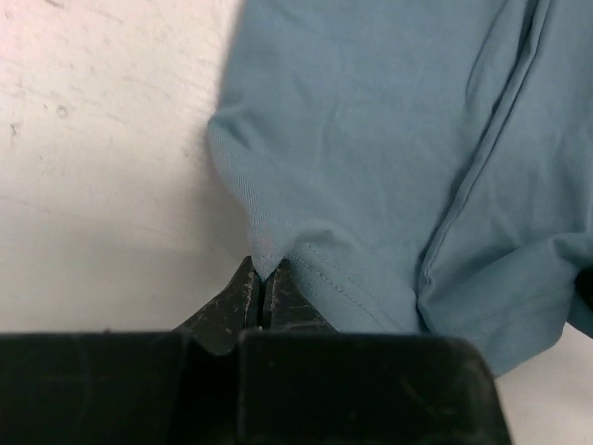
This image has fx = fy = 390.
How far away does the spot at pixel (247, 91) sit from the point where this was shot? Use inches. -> about 7.1 in
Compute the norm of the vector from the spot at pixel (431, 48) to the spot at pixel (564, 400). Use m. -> about 0.228 m
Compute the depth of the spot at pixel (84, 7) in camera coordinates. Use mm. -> about 163 mm
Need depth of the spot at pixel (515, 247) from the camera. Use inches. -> about 8.8 in
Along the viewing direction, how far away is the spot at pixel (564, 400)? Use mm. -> about 248 mm
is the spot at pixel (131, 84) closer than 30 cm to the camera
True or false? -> true
